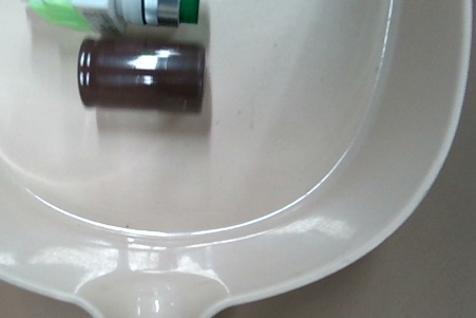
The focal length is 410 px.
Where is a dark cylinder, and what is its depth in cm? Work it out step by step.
Pixel: (127, 74)
Opposite edges: (78, 70), (203, 78)
Apparent size = sqrt((203 - 78)^2 + (78 - 70)^2) = 125 px
Actual size: about 5.8 cm
Depth = focal length * actual size / apparent size = 410 * 5.8 / 125 = 19.0 cm
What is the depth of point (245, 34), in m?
0.211
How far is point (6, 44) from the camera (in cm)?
21.5
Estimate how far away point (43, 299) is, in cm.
25.0
